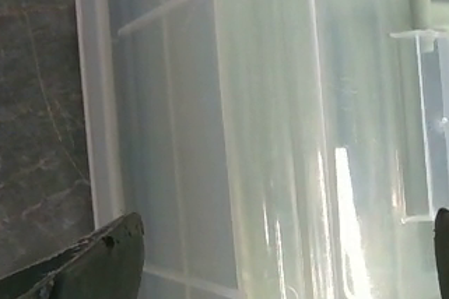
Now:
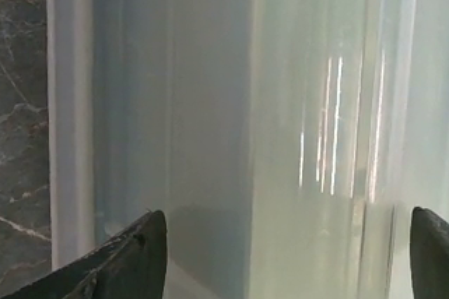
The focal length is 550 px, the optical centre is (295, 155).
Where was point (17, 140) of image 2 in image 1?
[77, 208]
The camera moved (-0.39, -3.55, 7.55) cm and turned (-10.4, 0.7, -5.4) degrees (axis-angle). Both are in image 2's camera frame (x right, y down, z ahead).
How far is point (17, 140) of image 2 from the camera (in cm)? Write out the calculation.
Match in image 1: (77, 208)
Lens distortion: small
Corrected for the turn = (77, 208) rotated by (10.4, -0.7, 5.4) degrees = (69, 87)
Shift in y = 87 - 140 = -53 px
Pixels from centre = 87 - 155 = -68 px
Depth = (focal length · move down - pixels from centre · move ahead) / shift = (550 · (-3.55) - (-68) · 7.55) / (-53) = (-1952.5 - (-513.4)) / (-53) = -1439.1 / (-53) = 27.2 cm
